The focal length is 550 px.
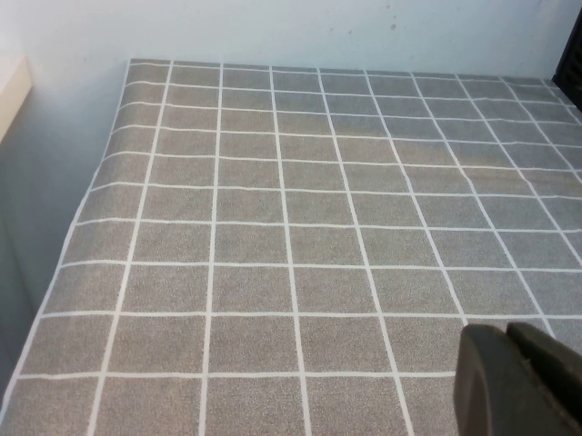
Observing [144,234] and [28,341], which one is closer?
[28,341]

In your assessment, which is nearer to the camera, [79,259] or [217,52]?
[79,259]

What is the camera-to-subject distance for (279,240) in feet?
1.233

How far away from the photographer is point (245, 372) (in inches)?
11.51

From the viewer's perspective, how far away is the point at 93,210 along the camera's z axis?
384 mm

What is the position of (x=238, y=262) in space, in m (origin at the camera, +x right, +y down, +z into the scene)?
(-0.032, 0.024, 0.356)

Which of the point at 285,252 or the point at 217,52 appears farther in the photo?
the point at 217,52

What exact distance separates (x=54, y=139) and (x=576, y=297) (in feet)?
1.781

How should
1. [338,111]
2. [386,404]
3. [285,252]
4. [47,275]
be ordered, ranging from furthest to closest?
[47,275], [338,111], [285,252], [386,404]

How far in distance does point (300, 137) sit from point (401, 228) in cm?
13.8

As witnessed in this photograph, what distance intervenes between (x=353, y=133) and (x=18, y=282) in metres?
0.496

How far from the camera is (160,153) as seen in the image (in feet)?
1.463

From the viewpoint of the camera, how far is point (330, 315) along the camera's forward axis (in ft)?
1.074

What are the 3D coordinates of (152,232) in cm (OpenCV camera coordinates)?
(-9.1, 0.5, 37.1)

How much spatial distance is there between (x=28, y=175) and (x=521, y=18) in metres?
0.575

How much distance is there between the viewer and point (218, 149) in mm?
458

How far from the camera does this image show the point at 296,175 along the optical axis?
43.7cm

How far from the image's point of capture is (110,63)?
57.3 cm

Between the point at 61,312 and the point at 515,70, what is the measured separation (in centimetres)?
53.2

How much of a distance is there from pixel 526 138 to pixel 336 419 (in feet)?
1.158

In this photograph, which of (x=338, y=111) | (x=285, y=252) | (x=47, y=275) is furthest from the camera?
(x=47, y=275)

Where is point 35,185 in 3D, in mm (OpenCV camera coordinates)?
(-301, -47, 663)

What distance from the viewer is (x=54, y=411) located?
26.7 centimetres
